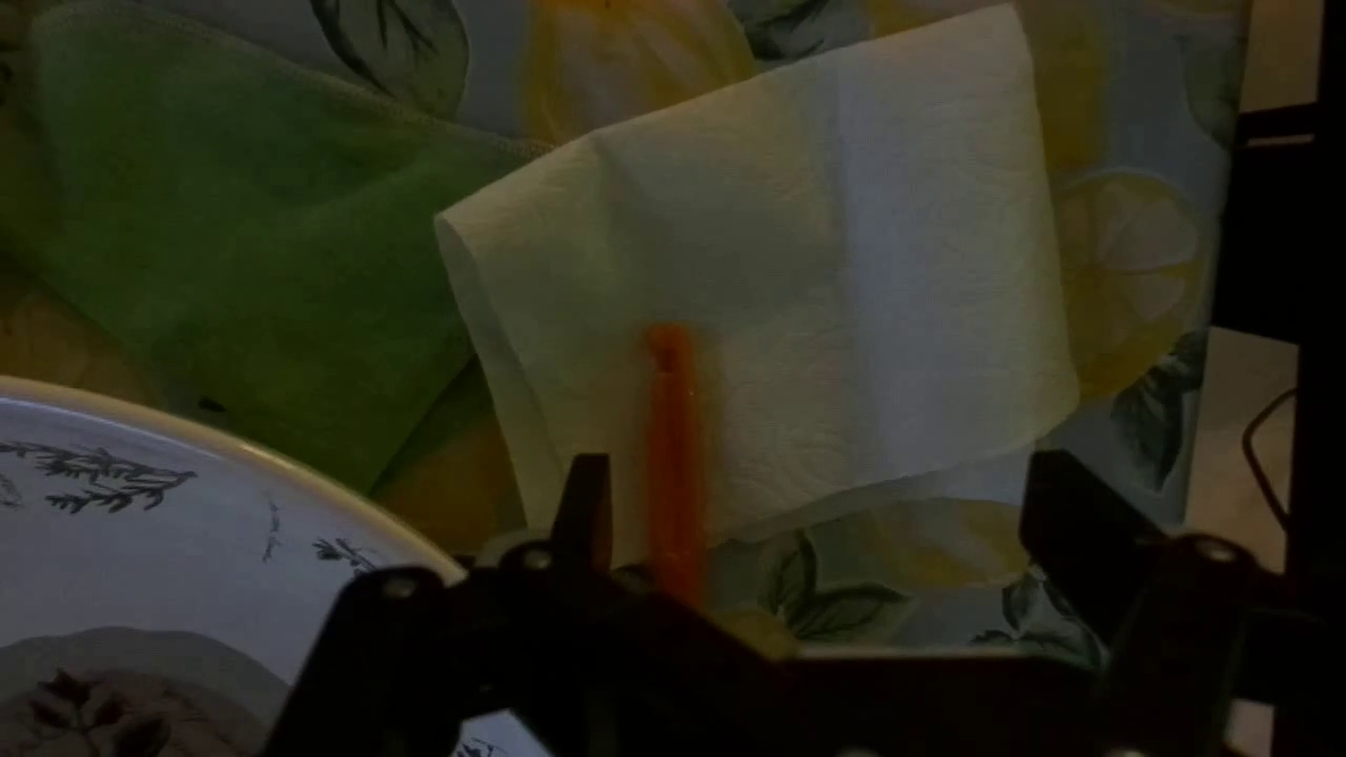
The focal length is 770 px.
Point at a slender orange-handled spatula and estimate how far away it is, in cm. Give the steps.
Location: (676, 452)
Edge pixels: (645, 467), (702, 466)
Size in pixels = sqrt((702 - 645)^2 + (467 - 466)^2) = 57 px
Physical size: about 1.7 cm
Depth = focal length * physical size / size in pixels = 770 * 1.7 / 57 = 23.0 cm
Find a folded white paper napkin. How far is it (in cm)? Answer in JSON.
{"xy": [904, 272], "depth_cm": 23.3}
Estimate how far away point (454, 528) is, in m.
0.258
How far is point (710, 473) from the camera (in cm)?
24.2
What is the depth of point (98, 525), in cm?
20.6
